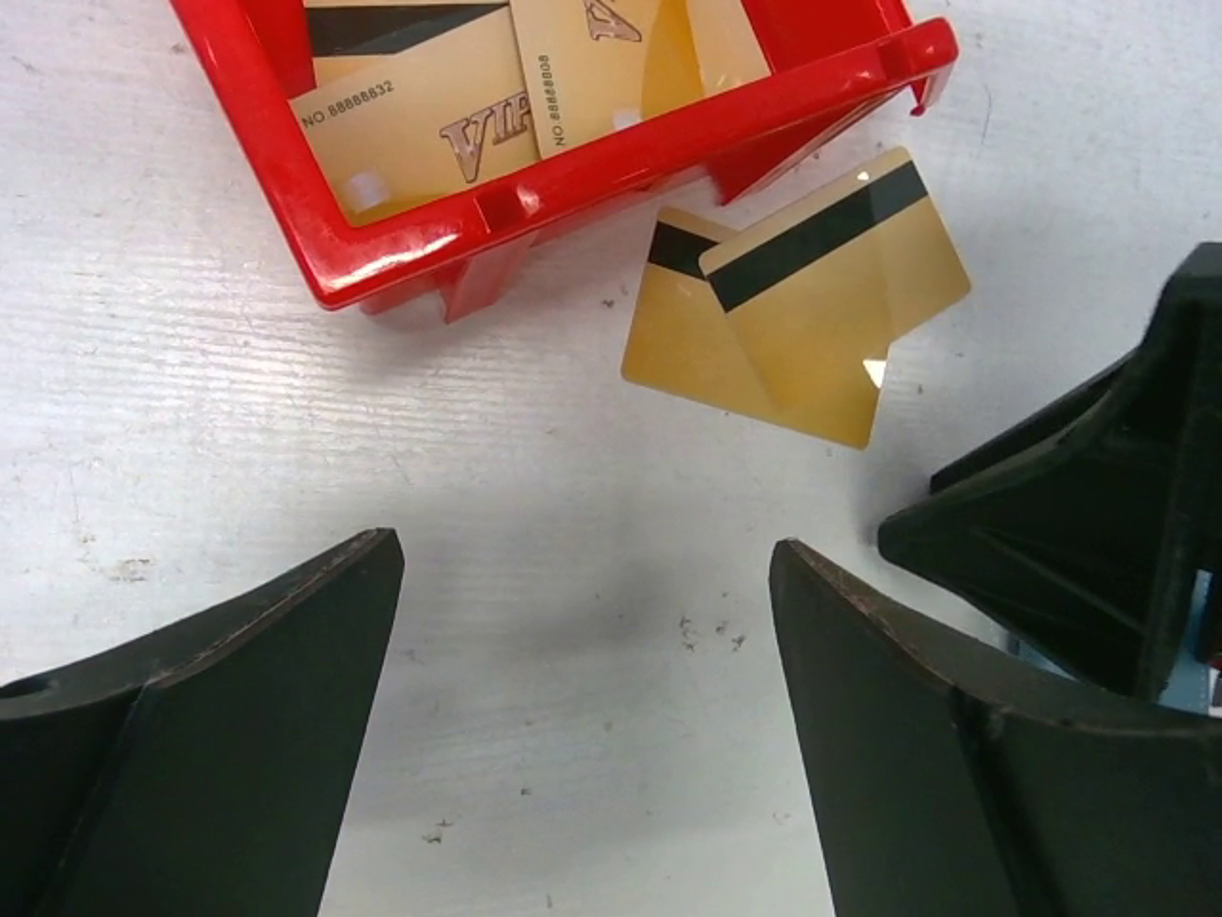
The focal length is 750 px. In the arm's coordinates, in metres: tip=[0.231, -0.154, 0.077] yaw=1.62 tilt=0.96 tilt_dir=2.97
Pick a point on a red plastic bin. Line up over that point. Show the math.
Red plastic bin: pixel (842, 56)
Where the gripper would land: (524, 537)
Gap right in the picture: about 0.048 m
Gap up in the picture: about 0.100 m
Picture right, in the arm's axes = (cos(yaw), sin(yaw)) = (cos(1.62), sin(1.62)) = (-0.049, 0.999)
Picture up, in the arm's axes = (-sin(yaw), cos(yaw)) = (-0.999, -0.049)
Move = gap right * picture right + gap up * picture up = 0.048 * (-0.049, 0.999) + 0.100 * (-0.999, -0.049) = (-0.102, 0.043) m
Target = tip + move = (0.231, -0.154) + (-0.102, 0.043) = (0.129, -0.111) m
Distance to move = sqrt((-0.102)^2 + 0.043^2) = 0.111 m
Lined up before moving (within 0.02 m)? 0.111 >= 0.02, so no
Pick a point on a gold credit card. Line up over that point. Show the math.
Gold credit card: pixel (608, 65)
Where the gripper would land: (524, 537)
Gap right in the picture: about 0.018 m
Gap up in the picture: about 0.129 m
Picture right, in the arm's axes = (cos(yaw), sin(yaw)) = (cos(1.62), sin(1.62)) = (-0.049, 0.999)
Picture up, in the arm's axes = (-sin(yaw), cos(yaw)) = (-0.999, -0.049)
Move = gap right * picture right + gap up * picture up = 0.018 * (-0.049, 0.999) + 0.129 * (-0.999, -0.049) = (-0.130, 0.012) m
Target = tip + move = (0.231, -0.154) + (-0.130, 0.012) = (0.101, -0.142) m
Distance to move = sqrt((-0.130)^2 + 0.012^2) = 0.131 m
Lined up before moving (within 0.02 m)? 0.131 >= 0.02, so no
